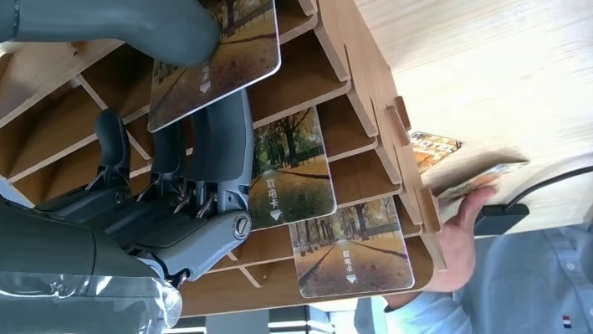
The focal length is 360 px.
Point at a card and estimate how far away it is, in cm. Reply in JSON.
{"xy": [352, 260], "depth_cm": 16.6}
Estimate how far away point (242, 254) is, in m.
0.190
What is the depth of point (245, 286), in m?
0.209
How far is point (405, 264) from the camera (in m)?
0.157
